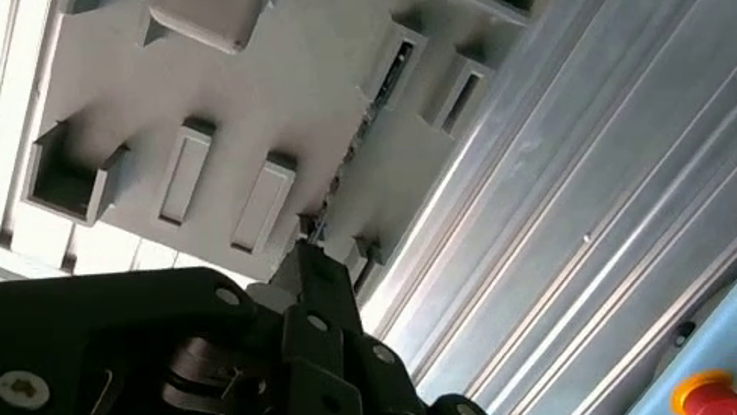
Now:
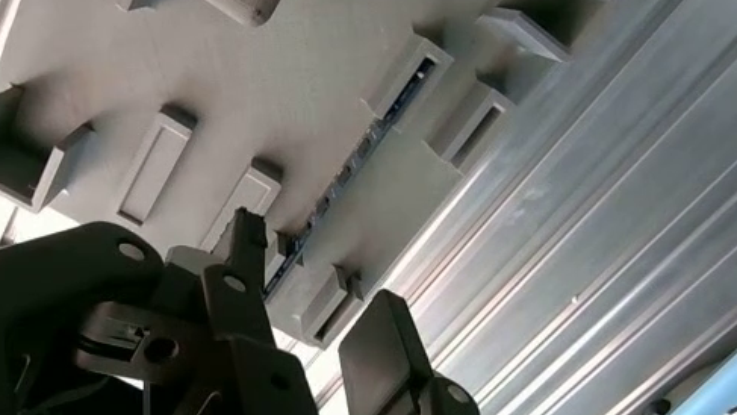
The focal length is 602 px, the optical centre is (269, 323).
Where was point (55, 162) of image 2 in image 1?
[101, 182]
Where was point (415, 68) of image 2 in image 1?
[396, 53]
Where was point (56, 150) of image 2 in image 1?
[100, 171]
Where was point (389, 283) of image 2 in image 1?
[408, 246]
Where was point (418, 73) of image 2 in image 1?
[399, 56]
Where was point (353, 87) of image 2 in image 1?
[346, 76]
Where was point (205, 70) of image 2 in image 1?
[215, 83]
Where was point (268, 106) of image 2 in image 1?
[274, 106]
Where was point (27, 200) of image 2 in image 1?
[82, 217]
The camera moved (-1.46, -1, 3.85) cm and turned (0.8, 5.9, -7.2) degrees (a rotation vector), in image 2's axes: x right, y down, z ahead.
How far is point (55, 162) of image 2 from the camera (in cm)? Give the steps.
Same point in image 1: (101, 182)
Lens distortion: small
With the camera's turn undone = (101, 182) rotated by (-0.8, -5.9, 7.2) degrees = (52, 162)
Shift in x = 52 - 55 = -3 px, too small to triangulate
Estimated depth ≈ 24.9 cm
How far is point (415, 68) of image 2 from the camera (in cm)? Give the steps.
Same point in image 1: (396, 53)
Lens distortion: small
With the camera's turn undone = (396, 53) rotated by (-0.8, -5.9, 7.2) degrees = (363, 82)
Shift in x = 363 - 415 = -52 px
Pixels from centre = 363 - 269 = 94 px
Depth = (focal length * move right - pixels from centre * move ahead) / shift = (602 * (-1.46) - 94 * 3.85) / (-52) = (-878.92 - 361.9) / (-52) = -1240.82 / (-52) = 23.9 cm
